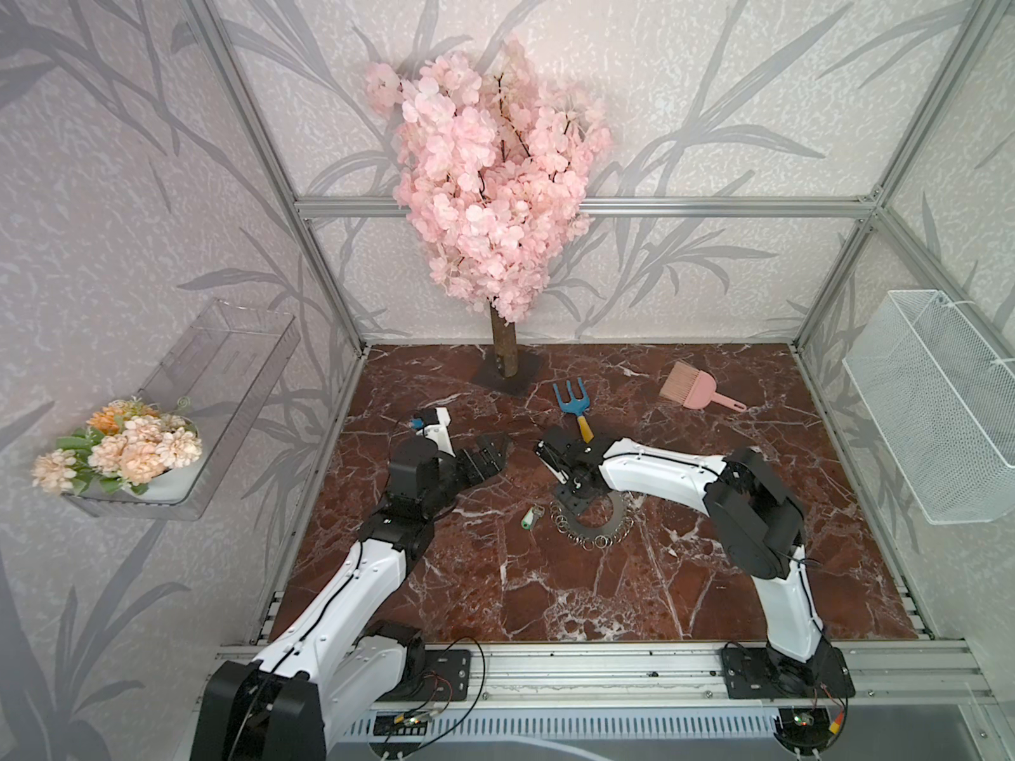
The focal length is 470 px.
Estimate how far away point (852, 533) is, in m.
0.91
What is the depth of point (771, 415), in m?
1.08
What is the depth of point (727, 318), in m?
1.23
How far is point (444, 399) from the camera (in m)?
1.11
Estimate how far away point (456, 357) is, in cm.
121.1
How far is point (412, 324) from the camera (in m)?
1.24
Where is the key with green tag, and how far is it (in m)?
(535, 512), 0.930 m
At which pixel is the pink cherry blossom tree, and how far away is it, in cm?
(493, 194), 76.1 cm
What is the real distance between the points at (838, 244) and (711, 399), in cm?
44.4
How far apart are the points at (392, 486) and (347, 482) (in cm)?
41.9
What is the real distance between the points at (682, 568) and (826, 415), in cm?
57.9
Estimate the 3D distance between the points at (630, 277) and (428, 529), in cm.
75.7
